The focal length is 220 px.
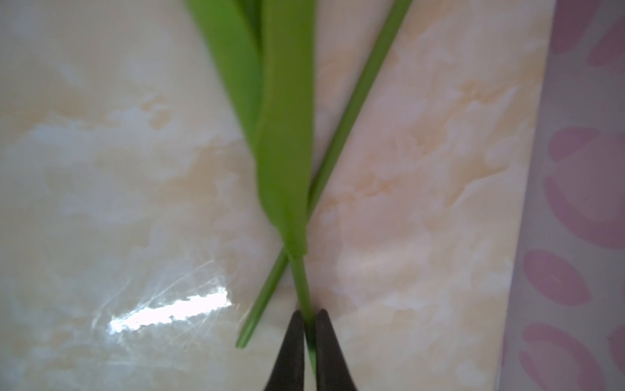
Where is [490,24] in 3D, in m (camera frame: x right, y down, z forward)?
(0.058, -0.052, 0.074)

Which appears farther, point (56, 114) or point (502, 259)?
point (502, 259)

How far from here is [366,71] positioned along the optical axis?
70mm

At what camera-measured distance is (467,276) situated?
0.103 m

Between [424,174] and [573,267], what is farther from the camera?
[573,267]

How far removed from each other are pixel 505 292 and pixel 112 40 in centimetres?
17.7

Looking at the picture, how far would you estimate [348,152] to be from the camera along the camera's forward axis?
7.9 cm

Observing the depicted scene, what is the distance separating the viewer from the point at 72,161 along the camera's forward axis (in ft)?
0.219

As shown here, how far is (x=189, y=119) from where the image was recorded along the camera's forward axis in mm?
69

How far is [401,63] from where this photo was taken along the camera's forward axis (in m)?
0.073

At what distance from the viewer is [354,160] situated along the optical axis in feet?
0.262

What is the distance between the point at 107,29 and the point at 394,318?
140 mm

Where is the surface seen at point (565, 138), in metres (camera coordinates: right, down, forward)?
(0.141, -0.030, 0.127)

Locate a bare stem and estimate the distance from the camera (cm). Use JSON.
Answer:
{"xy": [357, 98], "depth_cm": 7.3}

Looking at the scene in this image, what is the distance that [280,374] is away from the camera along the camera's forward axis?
0.063 metres

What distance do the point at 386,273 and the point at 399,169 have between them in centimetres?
4.2

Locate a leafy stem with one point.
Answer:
(284, 150)

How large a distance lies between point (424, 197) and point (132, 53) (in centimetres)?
10.5

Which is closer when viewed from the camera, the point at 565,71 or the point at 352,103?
the point at 352,103
